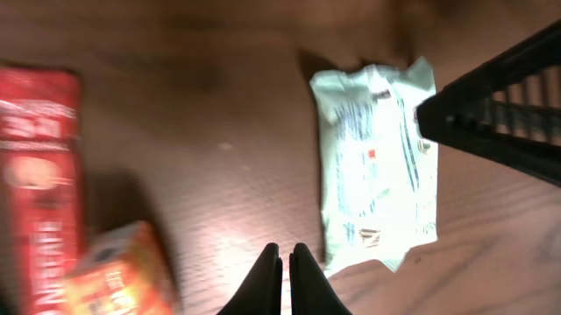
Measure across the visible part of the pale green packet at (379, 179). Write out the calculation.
Real size ≈ 13.0 cm
Endpoints: (371, 65), (386, 265)
Size in the image = √((386 − 371)² + (265 − 65)²) = 201 px
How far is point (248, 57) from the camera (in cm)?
16.5
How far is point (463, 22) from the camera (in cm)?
19.1
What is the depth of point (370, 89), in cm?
16.5
